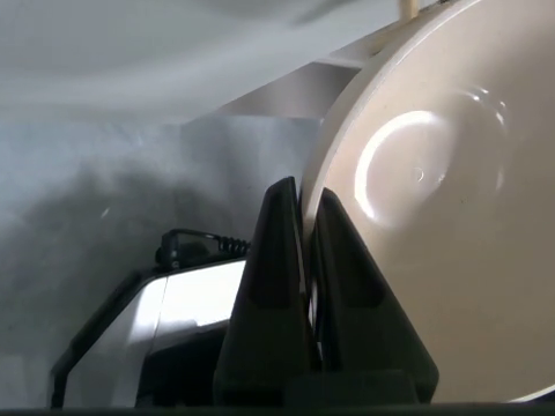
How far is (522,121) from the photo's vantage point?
0.496 ft

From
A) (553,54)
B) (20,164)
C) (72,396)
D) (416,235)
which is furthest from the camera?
(20,164)

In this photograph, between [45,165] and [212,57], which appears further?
[45,165]

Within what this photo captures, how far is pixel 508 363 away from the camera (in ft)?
0.446

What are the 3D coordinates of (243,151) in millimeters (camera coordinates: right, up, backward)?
(-72, 116, -784)

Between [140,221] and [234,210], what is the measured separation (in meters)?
0.192

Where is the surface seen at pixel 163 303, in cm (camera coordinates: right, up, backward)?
(-14.9, -12.4, -48.3)

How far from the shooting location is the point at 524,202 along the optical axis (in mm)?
158

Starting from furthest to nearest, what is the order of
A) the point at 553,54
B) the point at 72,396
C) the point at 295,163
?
the point at 295,163
the point at 72,396
the point at 553,54

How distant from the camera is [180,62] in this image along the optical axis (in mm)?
266

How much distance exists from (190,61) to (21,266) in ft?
1.713

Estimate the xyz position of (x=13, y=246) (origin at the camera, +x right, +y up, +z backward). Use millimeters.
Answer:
(-423, -62, -586)

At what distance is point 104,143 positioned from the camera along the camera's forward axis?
643mm

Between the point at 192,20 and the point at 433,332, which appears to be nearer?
the point at 433,332

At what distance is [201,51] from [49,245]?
52.2 cm

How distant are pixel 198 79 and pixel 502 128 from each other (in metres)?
0.234

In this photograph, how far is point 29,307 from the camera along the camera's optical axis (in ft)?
1.991

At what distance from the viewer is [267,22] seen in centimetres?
20.9

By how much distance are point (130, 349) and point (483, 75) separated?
0.478 meters

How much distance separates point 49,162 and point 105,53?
1.488 ft

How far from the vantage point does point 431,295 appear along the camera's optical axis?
15.7 cm

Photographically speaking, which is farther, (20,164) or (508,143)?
(20,164)

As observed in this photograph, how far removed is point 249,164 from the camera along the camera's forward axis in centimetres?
79.5
